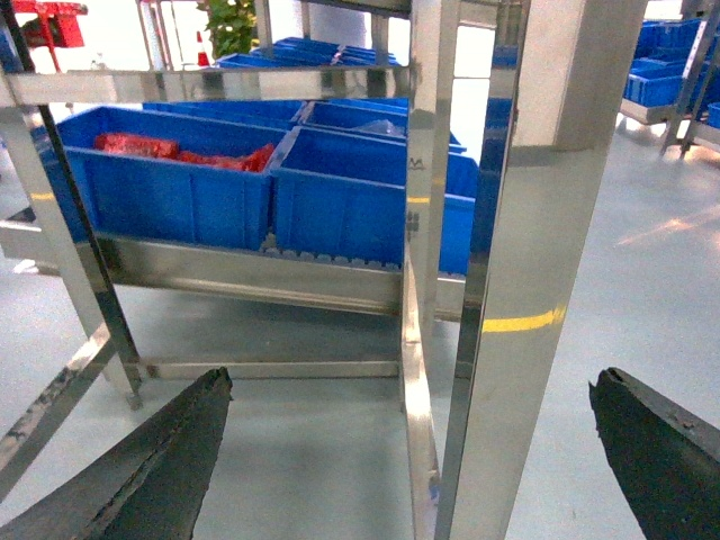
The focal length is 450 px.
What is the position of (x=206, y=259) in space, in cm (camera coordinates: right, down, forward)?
(-31.2, -4.0, 86.7)

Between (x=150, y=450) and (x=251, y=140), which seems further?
(x=251, y=140)

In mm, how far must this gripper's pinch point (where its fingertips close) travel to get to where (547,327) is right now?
125

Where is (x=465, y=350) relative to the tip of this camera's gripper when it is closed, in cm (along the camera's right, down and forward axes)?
(4.0, 1.3, 12.4)

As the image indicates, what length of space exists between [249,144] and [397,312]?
566mm

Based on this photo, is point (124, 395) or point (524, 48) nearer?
point (524, 48)

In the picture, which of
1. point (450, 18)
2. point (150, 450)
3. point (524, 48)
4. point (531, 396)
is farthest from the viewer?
point (450, 18)

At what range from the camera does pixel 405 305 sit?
0.776 metres

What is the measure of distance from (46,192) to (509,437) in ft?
2.471

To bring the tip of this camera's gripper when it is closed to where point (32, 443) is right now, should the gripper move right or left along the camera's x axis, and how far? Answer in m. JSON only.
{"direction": "left", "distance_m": 0.494}

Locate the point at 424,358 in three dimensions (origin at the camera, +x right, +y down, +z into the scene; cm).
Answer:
(9.6, 13.3, 75.7)

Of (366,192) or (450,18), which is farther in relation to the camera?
(366,192)

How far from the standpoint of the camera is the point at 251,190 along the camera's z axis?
0.849 meters

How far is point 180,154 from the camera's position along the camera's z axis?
3.510 feet

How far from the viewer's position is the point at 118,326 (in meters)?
0.850

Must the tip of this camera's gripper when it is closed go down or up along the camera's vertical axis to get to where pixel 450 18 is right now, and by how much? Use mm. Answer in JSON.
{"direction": "up", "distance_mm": 338}

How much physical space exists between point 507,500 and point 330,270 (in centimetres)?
65.2

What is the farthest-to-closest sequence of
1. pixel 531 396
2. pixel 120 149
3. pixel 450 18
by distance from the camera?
1. pixel 120 149
2. pixel 450 18
3. pixel 531 396

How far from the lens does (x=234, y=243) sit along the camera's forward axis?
913 mm

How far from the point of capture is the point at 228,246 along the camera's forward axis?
917 mm

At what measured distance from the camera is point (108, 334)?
81.9 cm

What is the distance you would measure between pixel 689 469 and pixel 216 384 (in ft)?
0.289

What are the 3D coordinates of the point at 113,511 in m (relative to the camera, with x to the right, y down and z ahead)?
(-0.038, 0.035, 0.067)

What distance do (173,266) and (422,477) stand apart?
1.991 feet

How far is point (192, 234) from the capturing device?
89.7 centimetres

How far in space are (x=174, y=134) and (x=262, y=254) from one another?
0.465 meters

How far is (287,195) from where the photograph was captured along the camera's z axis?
85.6 centimetres
